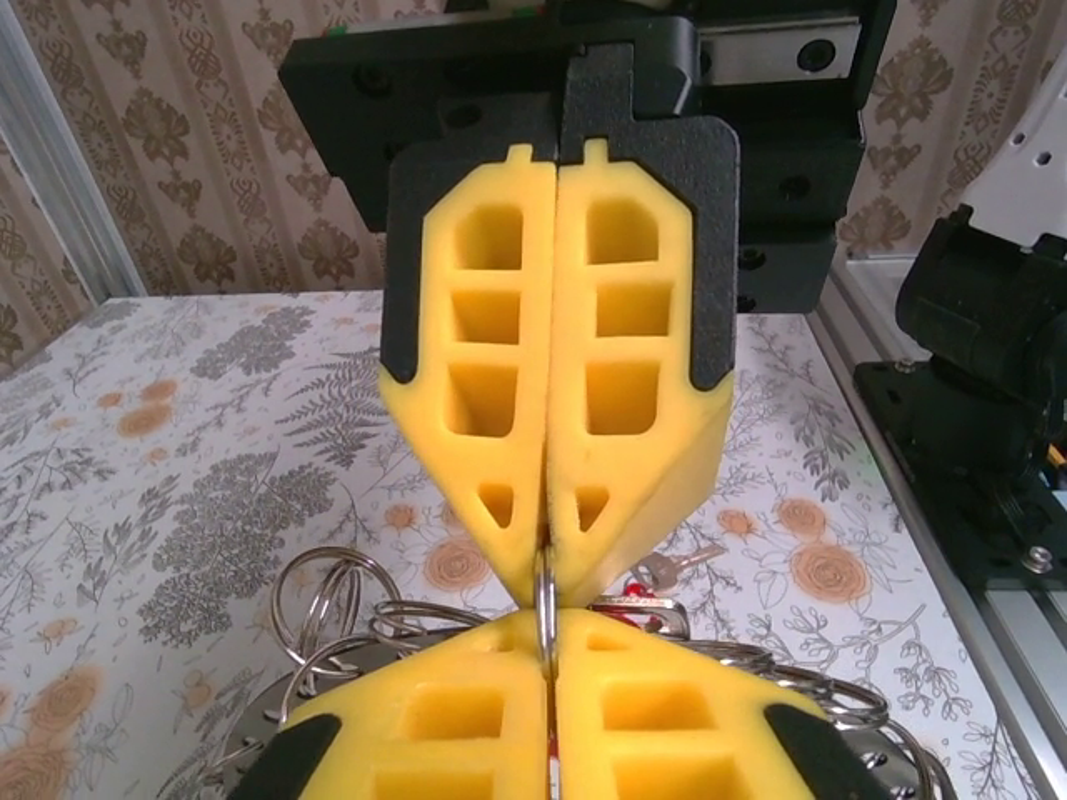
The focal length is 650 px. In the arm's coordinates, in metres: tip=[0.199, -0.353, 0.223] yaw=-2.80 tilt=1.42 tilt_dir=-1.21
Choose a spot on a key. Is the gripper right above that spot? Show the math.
Key: at (657, 570)
Going straight down, the gripper lands at: (551, 638)
Error right in the picture ≈ 0.041 m
Error up in the picture ≈ 0.182 m
Picture right, in the arm's axes = (cos(yaw), sin(yaw)) = (cos(-2.80), sin(-2.80)) = (-0.942, -0.335)
Picture up, in the arm's axes = (-sin(yaw), cos(yaw)) = (0.335, -0.942)
Move = error right × picture right + error up × picture up = 0.041 × (-0.942, -0.335) + 0.182 × (0.335, -0.942) = (0.022, -0.185) m
Target = tip + move = (0.199, -0.353) + (0.022, -0.185) = (0.221, -0.538) m
Length of the move = √(0.022² + (-0.185)²) = 0.186 m
Lined up (within 0.02 m)? 0.186 ≥ 0.02, so no
